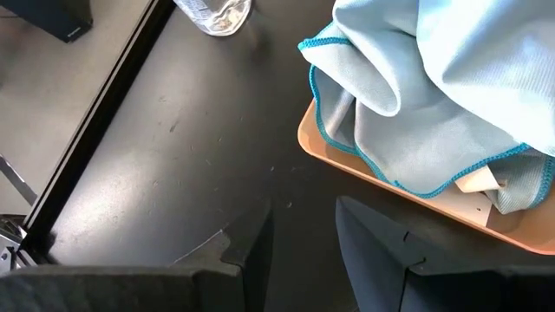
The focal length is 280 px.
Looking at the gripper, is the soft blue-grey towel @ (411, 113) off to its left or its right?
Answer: Right
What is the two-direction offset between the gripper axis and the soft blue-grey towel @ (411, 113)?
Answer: 7.6 cm right, 2.1 cm up
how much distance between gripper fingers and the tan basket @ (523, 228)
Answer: 16.7 cm
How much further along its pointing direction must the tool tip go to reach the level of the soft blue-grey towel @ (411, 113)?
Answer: 8.7 cm
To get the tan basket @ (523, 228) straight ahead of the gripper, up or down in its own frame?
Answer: Down
